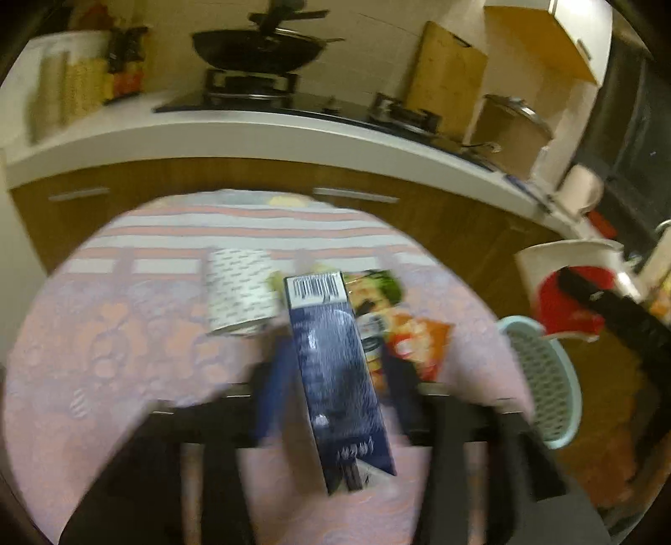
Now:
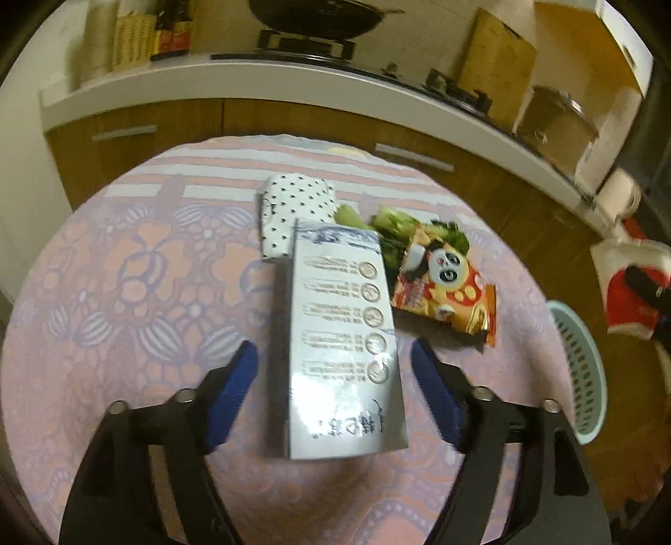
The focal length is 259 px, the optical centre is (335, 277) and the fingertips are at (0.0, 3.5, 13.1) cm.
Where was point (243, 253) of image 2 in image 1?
[191, 329]
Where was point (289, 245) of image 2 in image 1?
[228, 317]
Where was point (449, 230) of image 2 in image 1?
[383, 281]
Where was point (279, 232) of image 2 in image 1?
[219, 306]
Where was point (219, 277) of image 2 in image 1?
[173, 353]
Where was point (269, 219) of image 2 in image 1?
[210, 293]
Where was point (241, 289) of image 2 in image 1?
[191, 363]
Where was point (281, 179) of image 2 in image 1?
[217, 255]
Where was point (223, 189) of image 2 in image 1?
[169, 261]
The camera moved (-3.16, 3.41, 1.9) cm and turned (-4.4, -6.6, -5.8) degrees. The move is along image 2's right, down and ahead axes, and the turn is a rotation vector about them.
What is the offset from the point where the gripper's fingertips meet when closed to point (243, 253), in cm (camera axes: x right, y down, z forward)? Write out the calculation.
In image 1: (191, 329)
Lens distortion: too large to triangulate
Depth by eye ≈ 18.0 cm
Right of the camera ≈ -6.7 cm
Down from the camera ≈ -1.7 cm
From the fingertips = (right, down, depth) - fingertips = (-6.7, -1.7, 18.0) - (0.0, 3.5, 13.1) = (-6.7, -5.2, 4.9) cm
Between the fingers? no
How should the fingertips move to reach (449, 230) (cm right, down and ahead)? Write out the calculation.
In image 1: (383, 281)
Lens distortion: too large to triangulate
Depth by eye ≈ 22.3 cm
Right of the camera ≈ 10.7 cm
Down from the camera ≈ -4.4 cm
From the fingertips = (right, down, depth) - fingertips = (10.7, -4.4, 22.3) - (0.0, 3.5, 13.1) = (10.7, -7.9, 9.2) cm
Between the fingers? no
